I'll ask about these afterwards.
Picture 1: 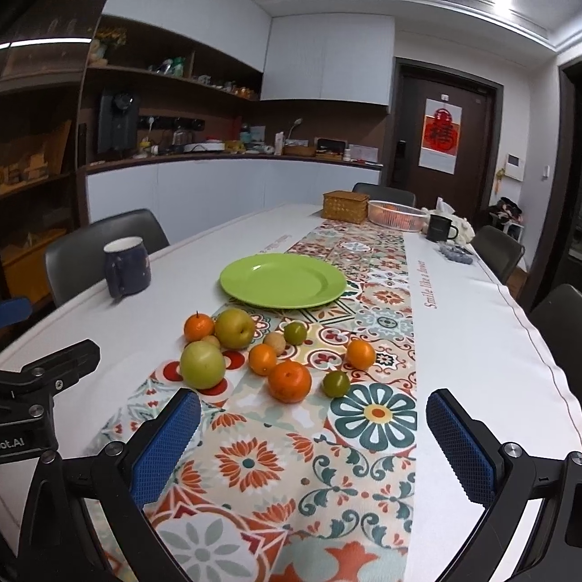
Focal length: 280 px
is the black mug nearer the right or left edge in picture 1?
Left
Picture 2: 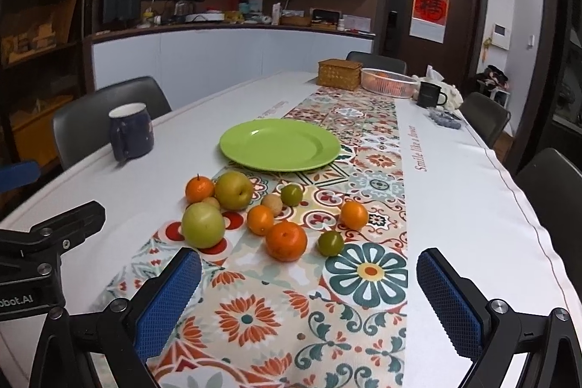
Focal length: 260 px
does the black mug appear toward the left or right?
Left
